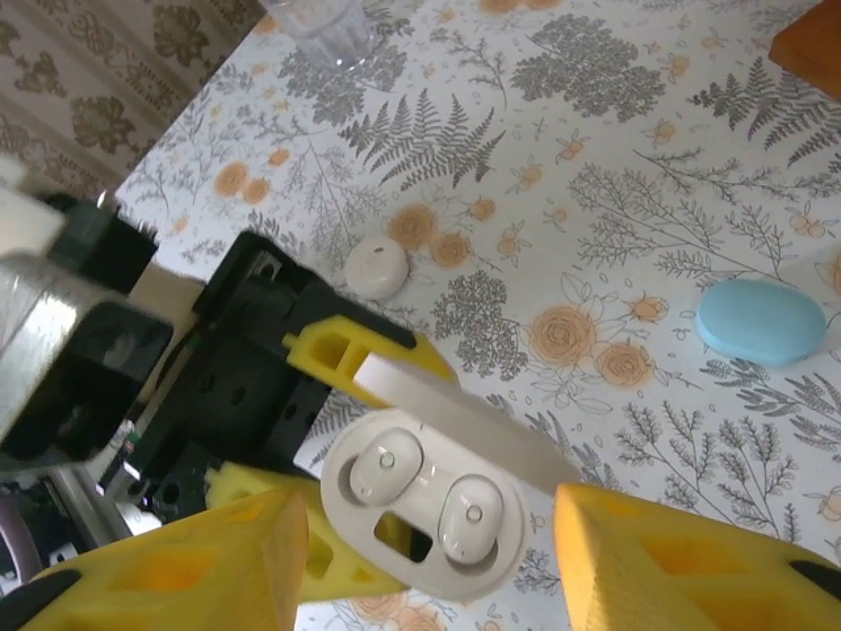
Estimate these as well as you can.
Input: quick check: the orange board seen at (815,40) left or right of the tool tip
Use a full sentence.
Output: To grasp the orange board seen at (815,40), the jaws have to slide right.
Input: The orange board seen at (815,40) is how far from the camera? Use a full sentence.
Output: The z-distance from the camera to the orange board seen at (815,40) is 32.4cm.
Input: In the gripper's own frame, where vertically is the orange board seen at (815,40) compared with the gripper's line of pointing? Use a full sentence.
Output: In the end effector frame, the vertical misalignment between the approach axis and the orange board seen at (815,40) is 9.3cm up.
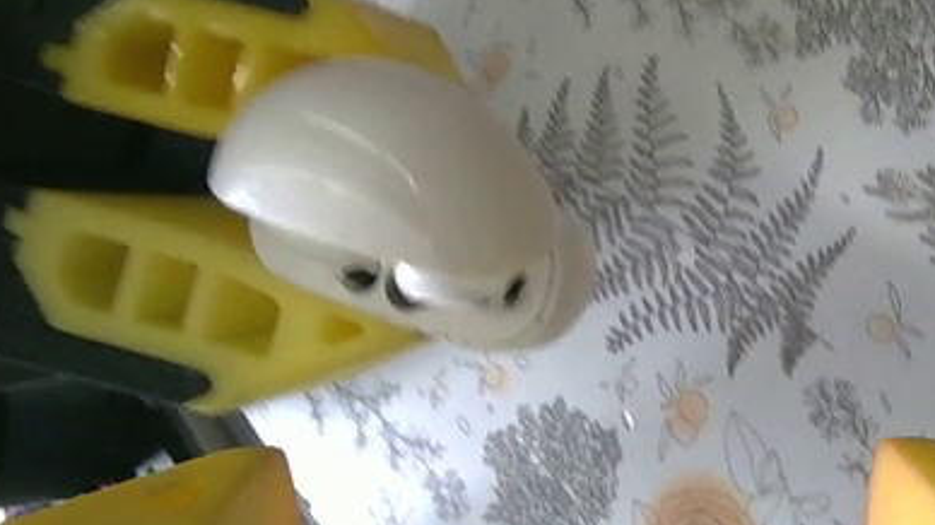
Input: quick check: the case left or right of the tool tip
Use a full sentence.
Output: To grasp the case, the jaws have to slide left.
Input: The case is how far from the camera? Tell me briefly.
Output: The z-distance from the camera to the case is 11.4cm.
Input: In the gripper's own frame, where vertically is the case compared with the gripper's line of pointing? Use a full sentence.
Output: In the end effector frame, the vertical misalignment between the approach axis and the case is 1.5cm up.
